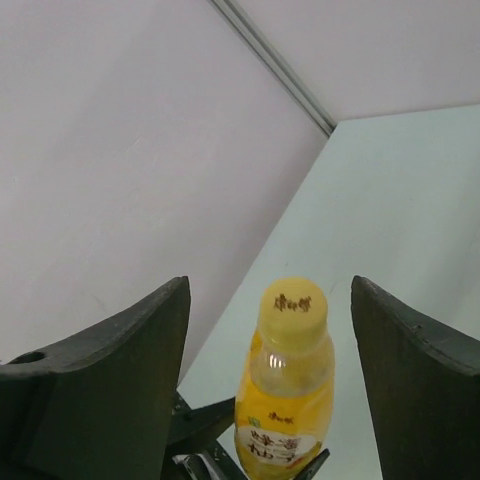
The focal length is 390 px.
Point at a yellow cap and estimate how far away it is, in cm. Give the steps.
Position in the image: (293, 310)
Edge pixels: (292, 277), (292, 352)
Size in the image = 352 - 277 = 75 px
Actual size: about 3.3 cm
Distance = focal length * actual size / size in the image = 390 * 3.3 / 75 = 17.2 cm
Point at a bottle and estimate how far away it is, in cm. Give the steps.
Position in the image: (286, 389)
Edge pixels: (242, 377), (333, 381)
Size in the image = sqrt((333 - 242)^2 + (381 - 377)^2) = 91 px
Actual size: about 4.8 cm
Distance = focal length * actual size / size in the image = 390 * 4.8 / 91 = 20.6 cm
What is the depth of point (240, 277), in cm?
90.7
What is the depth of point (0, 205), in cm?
62.4
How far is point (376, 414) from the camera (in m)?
0.115
